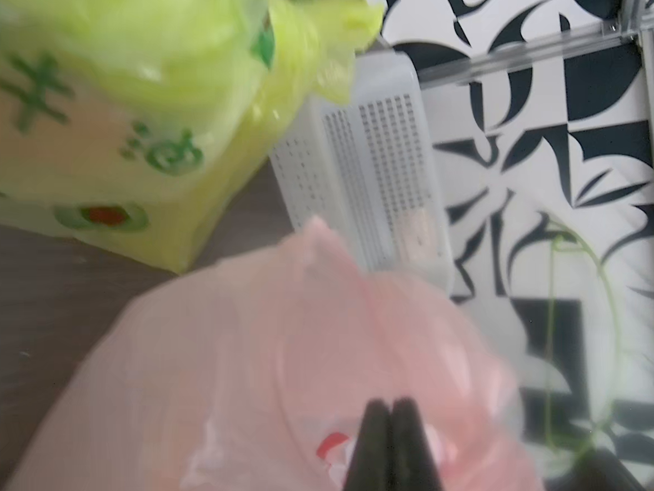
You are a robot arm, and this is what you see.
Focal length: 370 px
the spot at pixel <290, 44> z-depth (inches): 6.3
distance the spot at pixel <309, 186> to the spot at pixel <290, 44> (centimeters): 22.1
